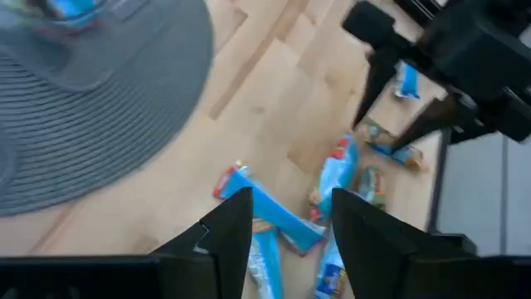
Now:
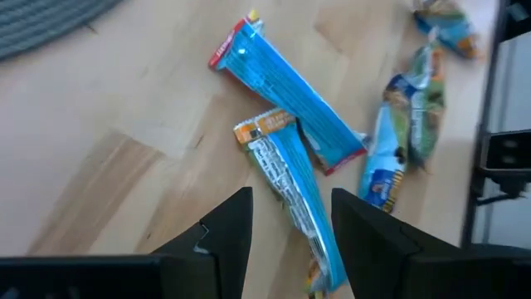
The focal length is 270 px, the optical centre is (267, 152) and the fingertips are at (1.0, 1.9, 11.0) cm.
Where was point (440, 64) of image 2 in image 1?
[381, 182]
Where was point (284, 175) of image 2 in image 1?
[259, 265]
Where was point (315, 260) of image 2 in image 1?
out of view
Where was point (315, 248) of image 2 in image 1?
out of view
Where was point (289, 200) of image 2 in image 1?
[259, 284]
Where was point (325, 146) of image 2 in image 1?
[296, 241]
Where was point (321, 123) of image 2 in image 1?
[291, 227]
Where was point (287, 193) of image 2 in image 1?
[259, 278]
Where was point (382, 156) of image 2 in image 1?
[332, 253]
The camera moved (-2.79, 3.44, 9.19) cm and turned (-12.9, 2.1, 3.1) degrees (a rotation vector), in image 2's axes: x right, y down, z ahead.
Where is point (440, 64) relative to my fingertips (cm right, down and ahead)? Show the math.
In image 1: (381, 182)
Lens distortion: small
Corrected for the turn = (381, 182) rotated by (12.9, -2.1, -3.1) degrees = (370, 115)
Parallax in x = 370 − 440 = -70 px
Pixels from centre = 370 − 267 = 103 px
Depth = (focal length × move right − pixels from centre × move ahead) ÷ parallax = (270 × (-2.79) − 103 × 9.19) ÷ (-70) = (-753.3 − 946.57) ÷ (-70) = -1699.87 ÷ (-70) = 24.3 cm
Right of the camera ≈ 15.7 cm
Down from the camera ≈ -8.0 cm
Offset = (right, down, depth) − fingertips = (15.7, -8.0, 24.3) − (1.0, 1.9, 11.0) = (14.7, -9.9, 13.3) cm
Would closing now pinch that exact spot? no
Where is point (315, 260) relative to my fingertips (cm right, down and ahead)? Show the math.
In image 1: out of view, so can't triangulate
Depth ≈ 16.4 cm
Right of the camera = (x − centre x) × depth ÷ focal length = (315 − 267) × 16.4 ÷ 270 = 2.9 cm
Down from the camera = (y − centre y) × depth ÷ focal length = (260 − 152) × 16.4 ÷ 270 = 6.6 cm
Offset = (right, down, depth) − fingertips = (2.9, 6.6, 16.4) − (1.0, 1.9, 11.0) = (1.9, 4.7, 5.4) cm
Would closing now pinch that exact spot? no
